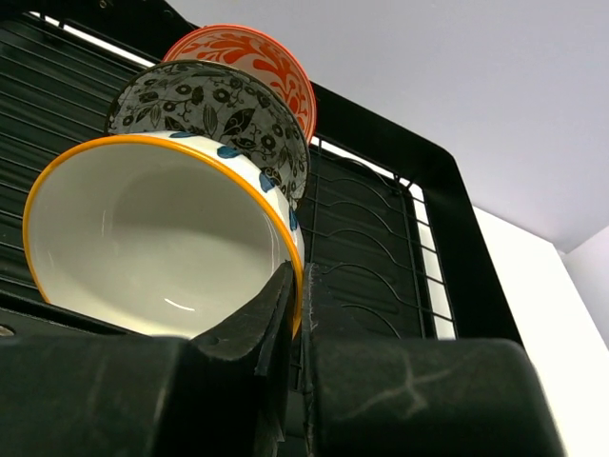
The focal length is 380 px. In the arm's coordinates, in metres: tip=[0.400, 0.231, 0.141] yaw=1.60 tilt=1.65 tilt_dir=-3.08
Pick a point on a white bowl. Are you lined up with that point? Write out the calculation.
White bowl: at (155, 232)
Where the gripper would land if it went straight down: (298, 273)
Gap right in the picture ~ -0.059 m
Gap up in the picture ~ 0.030 m
Picture right, in the arm's axes = (cos(yaw), sin(yaw)) = (cos(1.60), sin(1.60)) = (-0.029, 1.000)
Picture up, in the arm's axes = (-sin(yaw), cos(yaw)) = (-1.000, -0.029)
Move = gap right * picture right + gap up * picture up = -0.059 * (-0.029, 1.000) + 0.030 * (-1.000, -0.029) = (-0.028, -0.060) m
Target = tip + move = (0.400, 0.231) + (-0.028, -0.060) = (0.372, 0.171) m
Distance to move = sqrt((-0.028)**2 + (-0.060)**2) = 0.066 m
Lined up (within 0.02 m)? 0.066 >= 0.02, so no
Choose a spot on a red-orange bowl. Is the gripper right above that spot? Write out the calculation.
Red-orange bowl: at (244, 48)
Where the gripper would land if it went straight down: (298, 273)
Gap right in the picture ~ -0.048 m
Gap up in the picture ~ 0.169 m
Picture right, in the arm's axes = (cos(yaw), sin(yaw)) = (cos(1.60), sin(1.60)) = (-0.029, 1.000)
Picture up, in the arm's axes = (-sin(yaw), cos(yaw)) = (-1.000, -0.029)
Move = gap right * picture right + gap up * picture up = -0.048 * (-0.029, 1.000) + 0.169 * (-1.000, -0.029) = (-0.168, -0.053) m
Target = tip + move = (0.400, 0.231) + (-0.168, -0.053) = (0.232, 0.178) m
Distance to move = sqrt((-0.168)**2 + (-0.053)**2) = 0.176 m
Lined up (within 0.02 m)? 0.176 >= 0.02, so no
